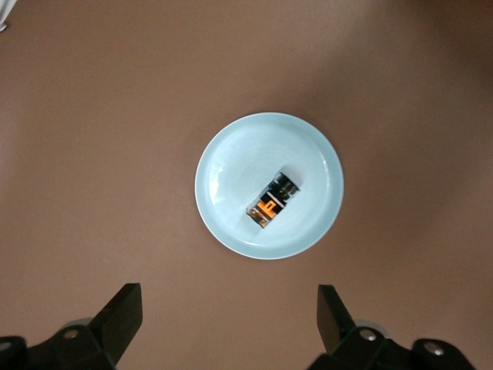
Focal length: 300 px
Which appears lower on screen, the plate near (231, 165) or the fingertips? The fingertips
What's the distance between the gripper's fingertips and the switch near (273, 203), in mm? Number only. 205
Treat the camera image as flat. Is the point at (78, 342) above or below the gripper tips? Below
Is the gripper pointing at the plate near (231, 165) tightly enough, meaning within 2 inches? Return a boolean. False
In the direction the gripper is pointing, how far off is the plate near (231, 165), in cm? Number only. 22.1
